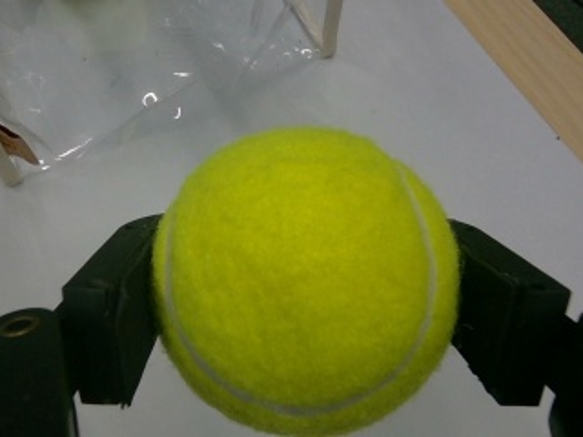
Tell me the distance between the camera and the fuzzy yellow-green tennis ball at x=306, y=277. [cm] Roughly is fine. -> 7
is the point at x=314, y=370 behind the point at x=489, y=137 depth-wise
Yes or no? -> No.
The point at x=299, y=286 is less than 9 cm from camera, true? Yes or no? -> Yes.
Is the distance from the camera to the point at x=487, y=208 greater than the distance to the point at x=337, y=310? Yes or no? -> Yes.
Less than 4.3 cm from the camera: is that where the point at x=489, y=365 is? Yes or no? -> No.
